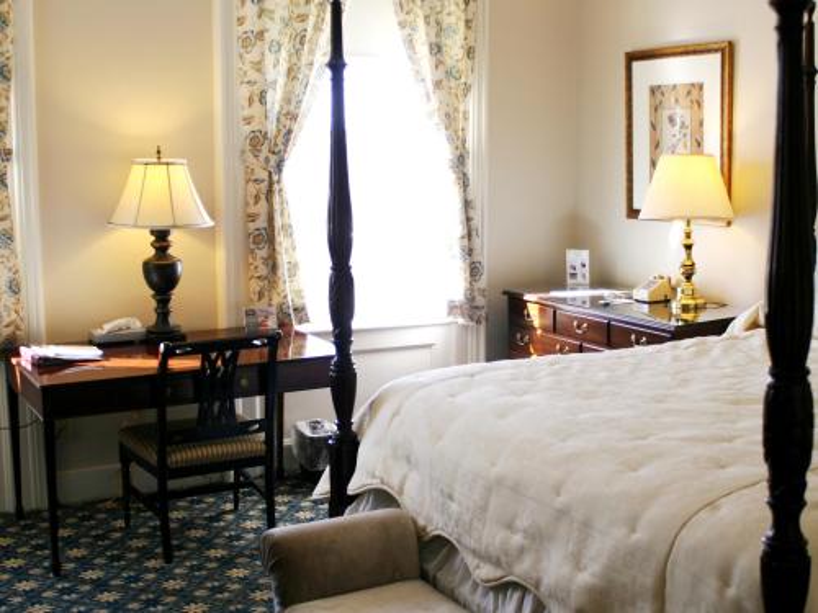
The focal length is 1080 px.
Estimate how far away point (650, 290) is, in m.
4.85
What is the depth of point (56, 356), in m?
4.00
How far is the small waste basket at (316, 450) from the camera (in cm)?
473.8
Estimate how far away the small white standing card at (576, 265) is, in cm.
540.2
